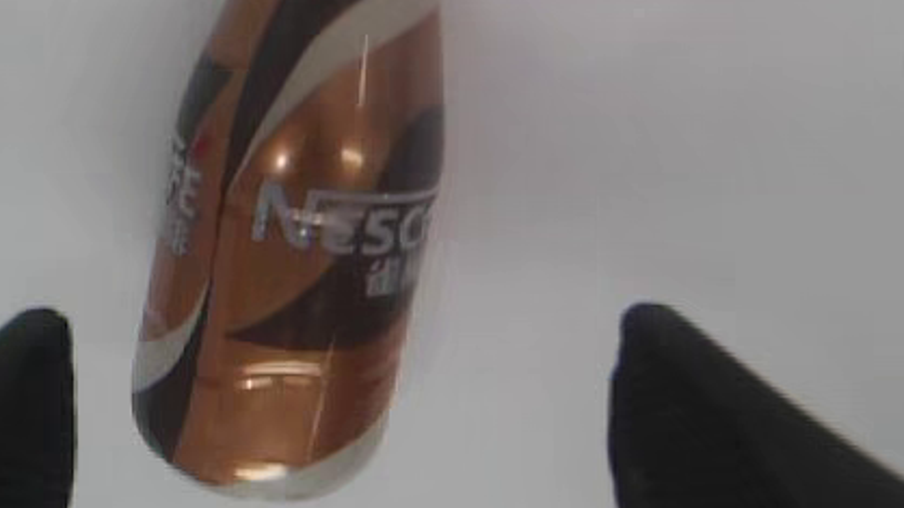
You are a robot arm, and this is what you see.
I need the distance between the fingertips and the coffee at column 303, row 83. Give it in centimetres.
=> 8.7 centimeters
